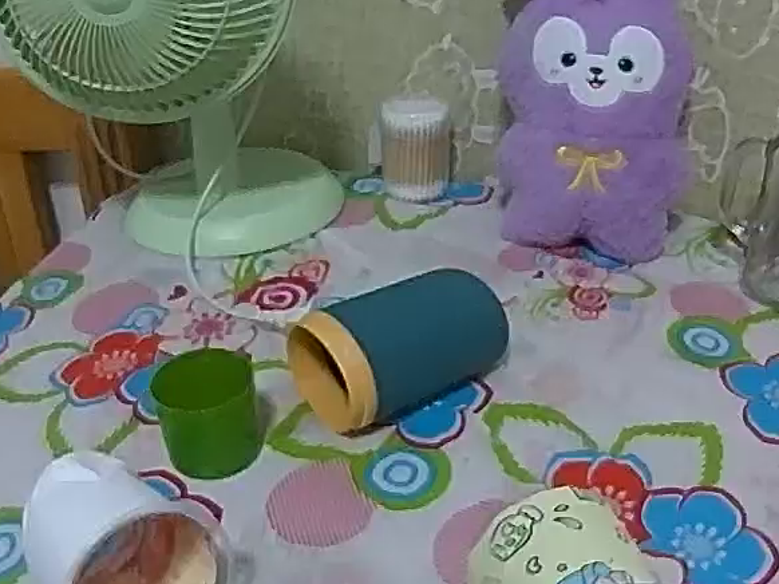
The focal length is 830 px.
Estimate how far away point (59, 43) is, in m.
0.464
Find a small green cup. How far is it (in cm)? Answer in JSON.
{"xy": [197, 393], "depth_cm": 41.6}
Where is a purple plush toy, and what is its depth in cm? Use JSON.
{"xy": [598, 54], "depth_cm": 51.9}
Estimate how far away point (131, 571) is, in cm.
35.5
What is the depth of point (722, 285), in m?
0.550
